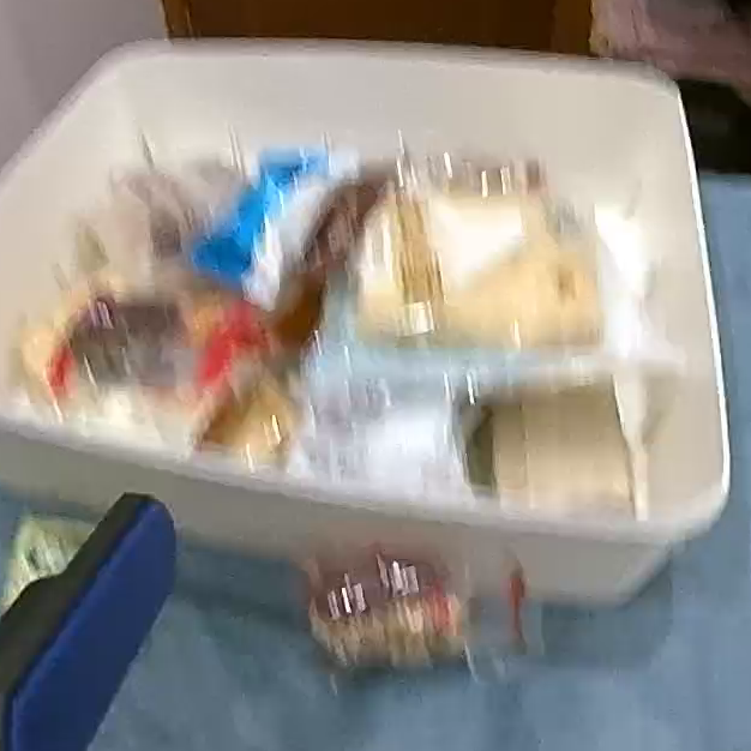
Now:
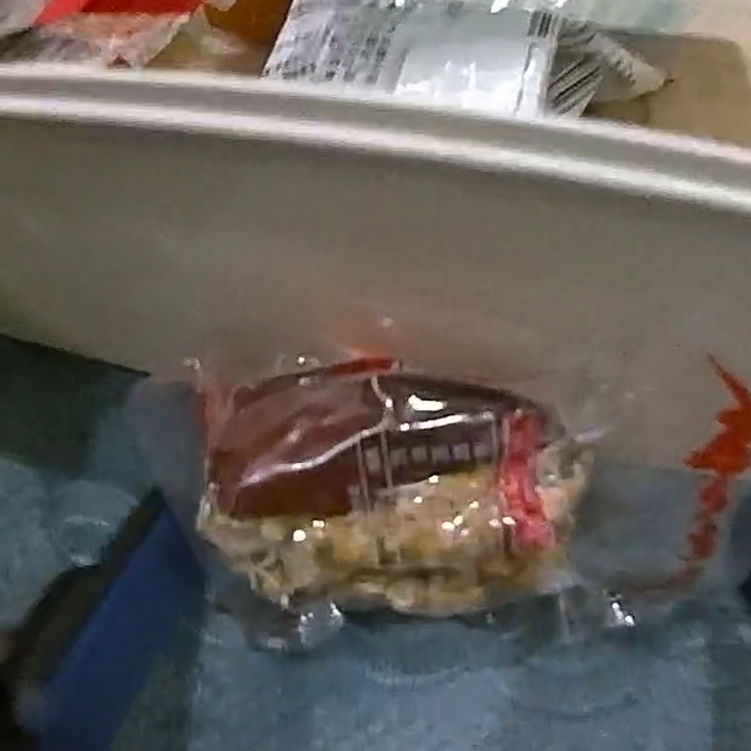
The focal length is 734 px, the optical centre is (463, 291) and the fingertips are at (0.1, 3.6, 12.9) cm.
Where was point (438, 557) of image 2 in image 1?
[409, 640]
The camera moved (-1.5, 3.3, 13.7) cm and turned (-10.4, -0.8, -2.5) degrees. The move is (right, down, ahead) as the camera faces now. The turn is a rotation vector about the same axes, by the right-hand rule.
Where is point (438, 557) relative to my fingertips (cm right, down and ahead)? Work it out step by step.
Same point in image 1: (409, 640)
Lens distortion: too large to triangulate
Estimated depth ≈ 8.6 cm
Right of the camera ≈ -0.3 cm
Down from the camera ≈ 3.3 cm
Offset = (right, down, depth) - fingertips = (-0.3, 3.3, 8.6) - (0.1, 3.6, 12.9) = (-0.4, -0.3, -4.3) cm
Between the fingers? maybe
